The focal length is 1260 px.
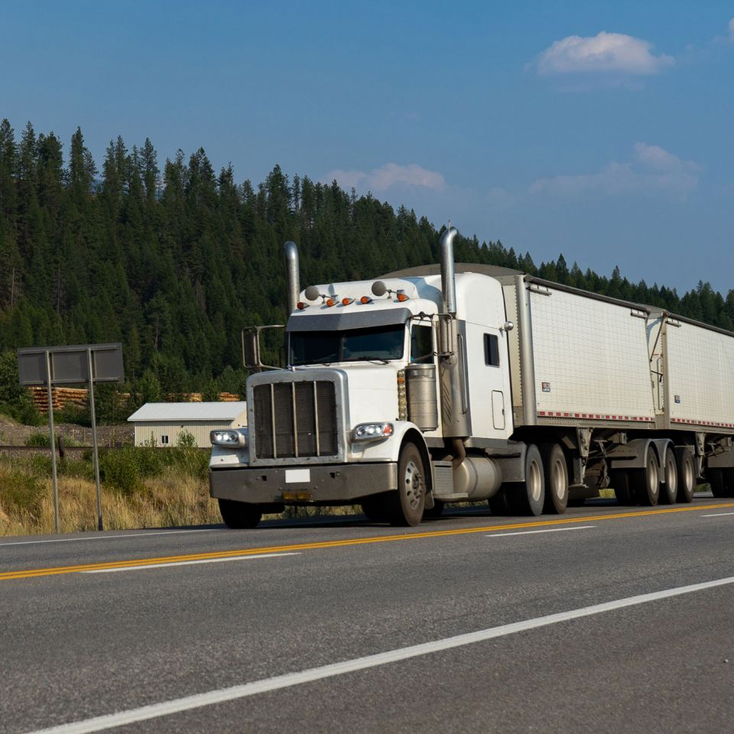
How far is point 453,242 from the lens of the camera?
17.7 m

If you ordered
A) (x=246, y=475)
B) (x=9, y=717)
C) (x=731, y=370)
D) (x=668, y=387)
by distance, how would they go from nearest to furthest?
(x=9, y=717) < (x=246, y=475) < (x=668, y=387) < (x=731, y=370)

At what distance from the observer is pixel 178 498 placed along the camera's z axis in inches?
1109

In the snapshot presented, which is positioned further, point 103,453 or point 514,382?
point 103,453

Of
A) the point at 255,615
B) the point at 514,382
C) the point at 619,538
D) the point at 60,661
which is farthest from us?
the point at 514,382

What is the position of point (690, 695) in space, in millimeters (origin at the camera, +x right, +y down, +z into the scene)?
(1387, 1410, 5402)

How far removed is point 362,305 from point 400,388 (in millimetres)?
1486

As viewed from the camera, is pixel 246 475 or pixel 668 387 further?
pixel 668 387

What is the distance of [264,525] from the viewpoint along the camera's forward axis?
18.2 metres

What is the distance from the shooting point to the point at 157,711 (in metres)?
4.94

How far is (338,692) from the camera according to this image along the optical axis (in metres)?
5.29

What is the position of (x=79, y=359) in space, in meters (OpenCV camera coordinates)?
(-4.79, -0.12, 20.98)

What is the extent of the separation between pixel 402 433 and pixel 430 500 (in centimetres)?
121

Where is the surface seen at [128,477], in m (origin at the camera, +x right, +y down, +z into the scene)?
(-5.58, 2.58, 29.36)

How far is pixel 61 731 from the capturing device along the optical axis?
15.2 ft

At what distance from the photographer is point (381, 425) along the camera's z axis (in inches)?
623

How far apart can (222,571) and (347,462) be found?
237 inches

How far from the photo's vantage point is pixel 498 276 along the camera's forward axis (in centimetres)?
2017

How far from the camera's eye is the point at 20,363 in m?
20.8

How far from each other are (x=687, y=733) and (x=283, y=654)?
2.11 meters

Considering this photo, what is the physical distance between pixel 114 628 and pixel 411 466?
9.41m

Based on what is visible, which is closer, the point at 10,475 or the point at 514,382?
the point at 514,382

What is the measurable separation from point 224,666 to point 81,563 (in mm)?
5599
